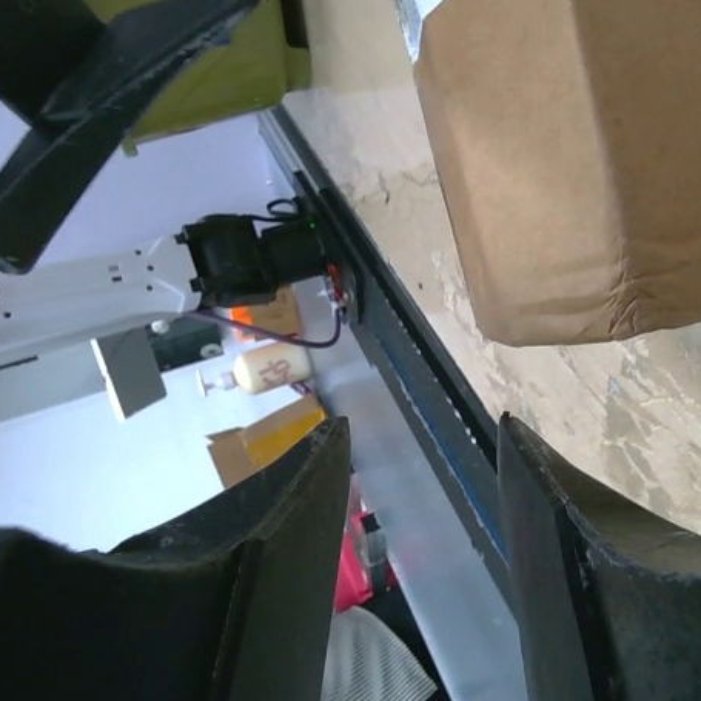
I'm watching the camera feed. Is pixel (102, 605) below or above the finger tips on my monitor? Below
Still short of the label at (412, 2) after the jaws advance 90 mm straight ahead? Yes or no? No
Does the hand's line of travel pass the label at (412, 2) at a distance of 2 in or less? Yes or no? No
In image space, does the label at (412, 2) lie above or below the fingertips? Above
